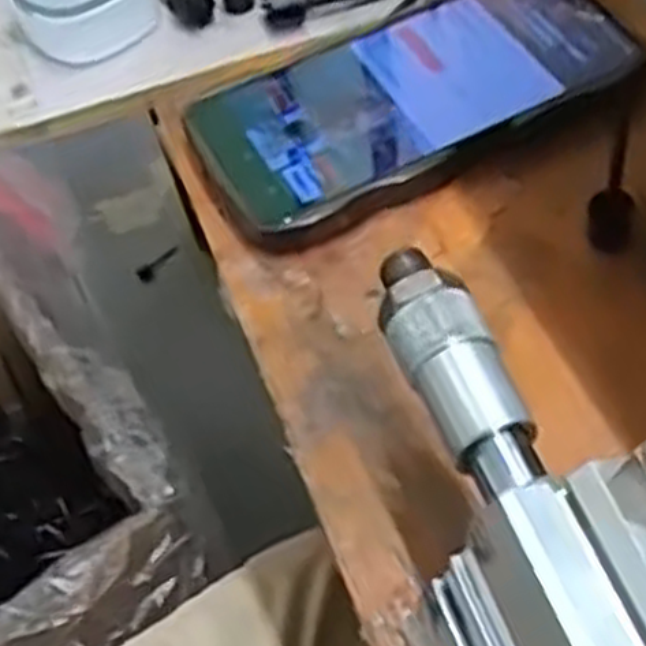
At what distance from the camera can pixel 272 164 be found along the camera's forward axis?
0.37 meters

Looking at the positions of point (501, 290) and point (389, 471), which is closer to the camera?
point (389, 471)

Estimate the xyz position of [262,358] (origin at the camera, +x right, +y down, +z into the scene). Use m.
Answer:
(-0.019, 0.012, 0.338)

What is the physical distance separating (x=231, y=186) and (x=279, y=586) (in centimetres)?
19.8

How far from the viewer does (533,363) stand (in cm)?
31.9

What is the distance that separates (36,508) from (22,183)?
14.76 inches

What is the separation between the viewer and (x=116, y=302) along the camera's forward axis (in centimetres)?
129.9

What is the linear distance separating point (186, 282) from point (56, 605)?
2.517ft

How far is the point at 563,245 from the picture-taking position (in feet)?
1.16

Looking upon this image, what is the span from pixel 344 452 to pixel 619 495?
0.13m

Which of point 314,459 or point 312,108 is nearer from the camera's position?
point 314,459

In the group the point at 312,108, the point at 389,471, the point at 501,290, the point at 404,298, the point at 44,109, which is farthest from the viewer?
the point at 44,109

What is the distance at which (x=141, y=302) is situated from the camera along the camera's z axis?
1.31 metres

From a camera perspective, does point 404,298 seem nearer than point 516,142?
Yes

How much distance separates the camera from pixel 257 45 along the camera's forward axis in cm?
43.6

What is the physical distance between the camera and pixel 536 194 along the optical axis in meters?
0.36

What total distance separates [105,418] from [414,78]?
0.34 m

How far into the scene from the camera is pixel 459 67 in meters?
0.39

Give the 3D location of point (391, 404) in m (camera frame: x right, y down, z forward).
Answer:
(0.021, 0.026, 0.319)

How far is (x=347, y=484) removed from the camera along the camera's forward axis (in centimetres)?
30.6

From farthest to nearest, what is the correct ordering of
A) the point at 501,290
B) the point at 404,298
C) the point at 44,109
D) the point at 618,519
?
the point at 44,109 → the point at 501,290 → the point at 404,298 → the point at 618,519

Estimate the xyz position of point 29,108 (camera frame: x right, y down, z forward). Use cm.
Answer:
(-11.6, -8.5, 42.8)

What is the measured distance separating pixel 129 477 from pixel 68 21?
29.7 cm
